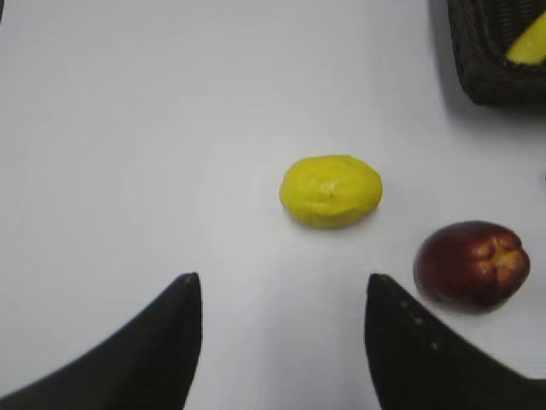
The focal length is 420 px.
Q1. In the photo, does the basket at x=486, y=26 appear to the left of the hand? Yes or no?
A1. No.

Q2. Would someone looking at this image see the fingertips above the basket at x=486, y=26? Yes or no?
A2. No.

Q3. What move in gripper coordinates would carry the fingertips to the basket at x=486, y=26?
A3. Right: 6.1 in; up: 3.1 in; forward: 9.4 in.

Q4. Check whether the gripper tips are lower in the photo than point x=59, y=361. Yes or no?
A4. No.

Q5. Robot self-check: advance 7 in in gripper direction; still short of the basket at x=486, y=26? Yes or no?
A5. Yes.

